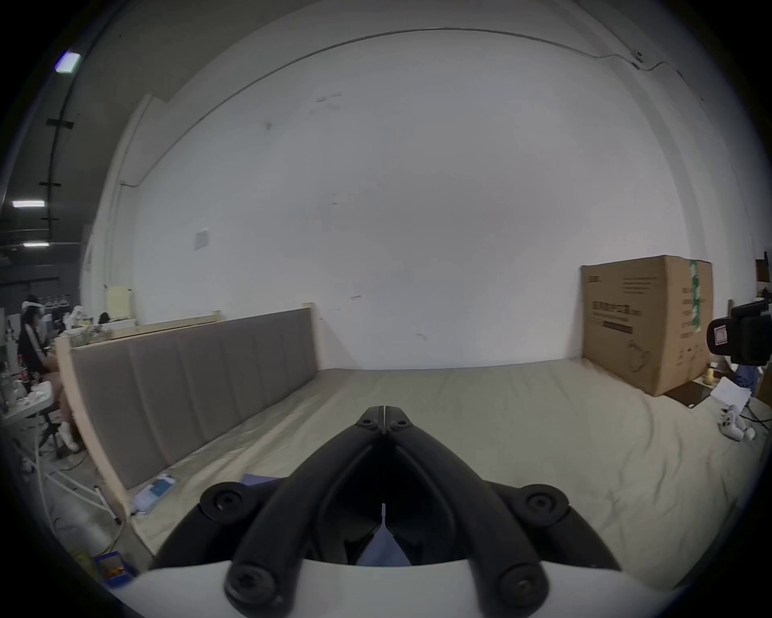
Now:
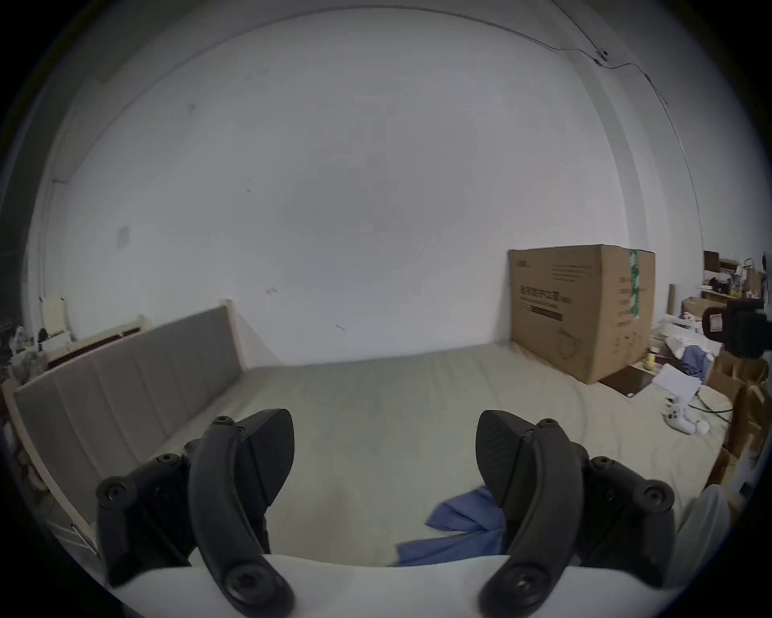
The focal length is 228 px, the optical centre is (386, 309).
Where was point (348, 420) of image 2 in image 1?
[432, 420]
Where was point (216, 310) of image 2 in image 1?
[299, 311]
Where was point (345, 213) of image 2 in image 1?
[429, 227]
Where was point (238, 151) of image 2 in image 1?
[322, 166]
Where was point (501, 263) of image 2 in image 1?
[574, 279]
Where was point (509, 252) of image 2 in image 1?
[582, 268]
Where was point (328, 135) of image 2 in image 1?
[408, 153]
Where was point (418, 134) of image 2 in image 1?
[492, 152]
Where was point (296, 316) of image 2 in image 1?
[379, 322]
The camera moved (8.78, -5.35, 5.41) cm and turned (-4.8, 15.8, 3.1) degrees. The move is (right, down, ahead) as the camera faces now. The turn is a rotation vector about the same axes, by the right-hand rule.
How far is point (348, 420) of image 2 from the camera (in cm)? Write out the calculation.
Same point in image 1: (432, 420)
Lens distortion: too large to triangulate
Depth by eye ≈ 63.7 cm
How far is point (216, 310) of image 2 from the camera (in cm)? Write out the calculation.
Same point in image 1: (299, 311)
Lens distortion: too large to triangulate
Depth by eye ≈ 90.0 cm
